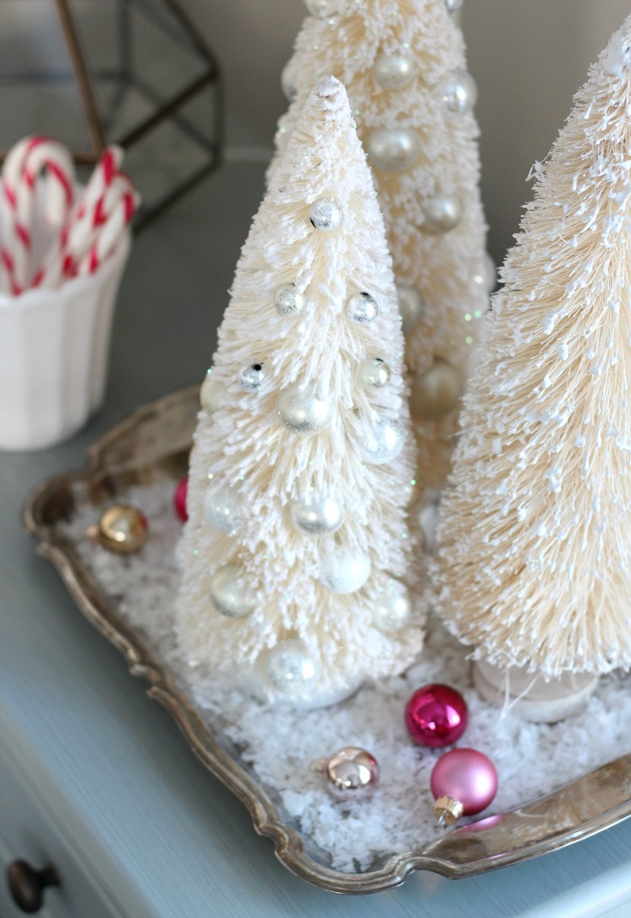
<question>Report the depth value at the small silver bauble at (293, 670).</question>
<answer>Approximately 599 mm.</answer>
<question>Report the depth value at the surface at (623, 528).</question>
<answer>Approximately 563 mm.</answer>
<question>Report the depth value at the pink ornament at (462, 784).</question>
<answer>Approximately 592 mm.</answer>
